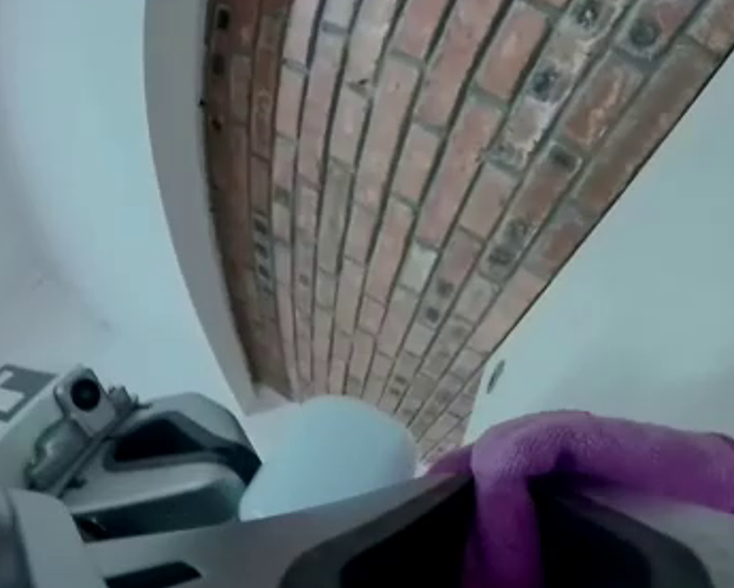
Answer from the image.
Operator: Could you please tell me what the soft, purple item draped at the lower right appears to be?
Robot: It appears to be a purple cloth.
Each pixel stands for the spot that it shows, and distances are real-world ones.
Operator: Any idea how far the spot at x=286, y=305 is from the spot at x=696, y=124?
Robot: 90.5 cm
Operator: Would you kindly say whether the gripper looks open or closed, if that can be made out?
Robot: I can't tell for certain from this view whether the gripper is open or closed.
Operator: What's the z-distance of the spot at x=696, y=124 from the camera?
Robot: 18.6 cm
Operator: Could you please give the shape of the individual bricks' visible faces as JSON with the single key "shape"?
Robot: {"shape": "rectangular"}
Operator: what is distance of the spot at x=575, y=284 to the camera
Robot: 35.2 cm
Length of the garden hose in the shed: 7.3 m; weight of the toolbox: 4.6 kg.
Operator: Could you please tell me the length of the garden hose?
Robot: The garden hose is 7.3 m long.
